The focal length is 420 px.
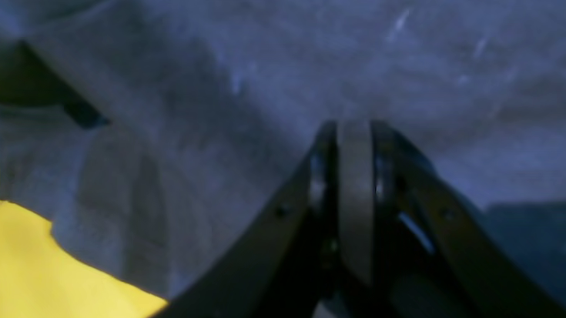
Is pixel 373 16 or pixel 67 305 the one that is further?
pixel 67 305

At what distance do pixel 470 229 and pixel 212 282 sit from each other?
0.151 feet

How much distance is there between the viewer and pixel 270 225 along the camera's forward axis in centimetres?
8.1

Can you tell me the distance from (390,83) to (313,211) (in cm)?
5.4

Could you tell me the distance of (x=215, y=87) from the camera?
0.14 metres

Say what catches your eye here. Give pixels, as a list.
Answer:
- cloth [483,28]

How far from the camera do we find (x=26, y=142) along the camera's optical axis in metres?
0.18

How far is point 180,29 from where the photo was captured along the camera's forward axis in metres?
0.15

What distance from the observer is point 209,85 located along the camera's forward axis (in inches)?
5.65

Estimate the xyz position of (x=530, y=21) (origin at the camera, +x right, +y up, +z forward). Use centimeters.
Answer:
(6.5, 3.7, 10.3)

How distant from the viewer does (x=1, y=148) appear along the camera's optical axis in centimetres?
18.1

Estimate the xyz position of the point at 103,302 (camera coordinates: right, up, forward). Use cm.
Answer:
(-6.5, -5.3, 17.0)

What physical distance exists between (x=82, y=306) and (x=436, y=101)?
0.504 feet

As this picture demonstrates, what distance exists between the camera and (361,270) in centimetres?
9.2

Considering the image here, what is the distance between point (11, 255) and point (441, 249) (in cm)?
18.7

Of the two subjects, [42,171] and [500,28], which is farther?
[42,171]

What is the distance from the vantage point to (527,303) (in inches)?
2.20

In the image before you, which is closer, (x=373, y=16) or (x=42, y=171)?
(x=373, y=16)
